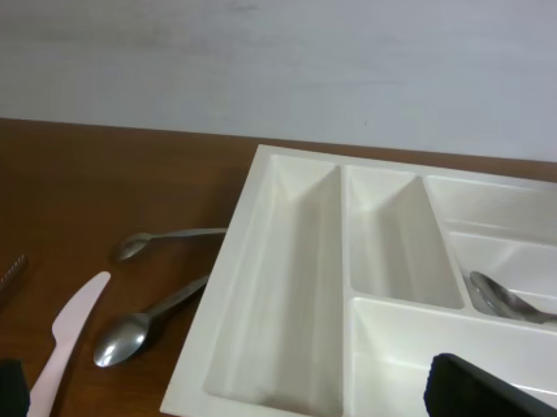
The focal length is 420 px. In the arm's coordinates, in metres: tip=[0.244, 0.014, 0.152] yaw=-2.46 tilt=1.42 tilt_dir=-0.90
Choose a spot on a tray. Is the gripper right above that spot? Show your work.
Tray: at (337, 302)
Going straight down, the gripper lands: below the picture
Error right in the picture ≈ 0.082 m
Error up in the picture ≈ 0.155 m
Picture right, in the arm's axes = (cos(yaw), sin(yaw)) = (cos(-2.46), sin(-2.46)) = (-0.777, -0.630)
Picture up, in the arm's axes = (-sin(yaw), cos(yaw)) = (0.630, -0.777)
Move = error right × picture right + error up × picture up = 0.082 × (-0.777, -0.630) + 0.155 × (0.630, -0.777) = (0.034, -0.172) m
New position = tip + move = (0.244, 0.014) + (0.034, -0.172) = (0.278, -0.158) m
Length of the move = √(0.034² + (-0.172)²) = 0.175 m
Lined up (within 0.02 m)? 0.175 ≥ 0.02, so no
